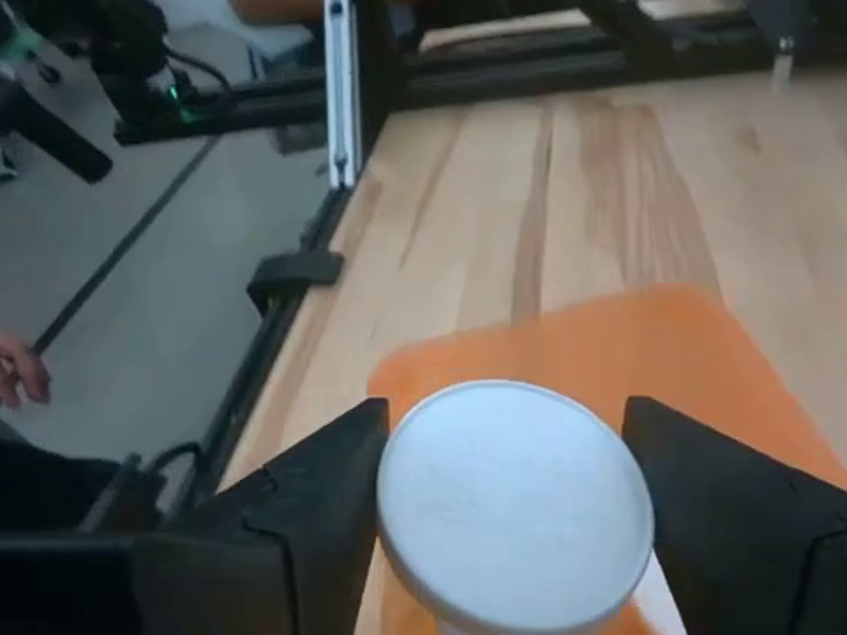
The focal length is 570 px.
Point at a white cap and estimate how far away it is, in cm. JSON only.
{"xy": [516, 463], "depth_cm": 9.2}
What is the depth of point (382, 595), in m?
0.210
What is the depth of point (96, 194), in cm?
238.3
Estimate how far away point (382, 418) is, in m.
0.096
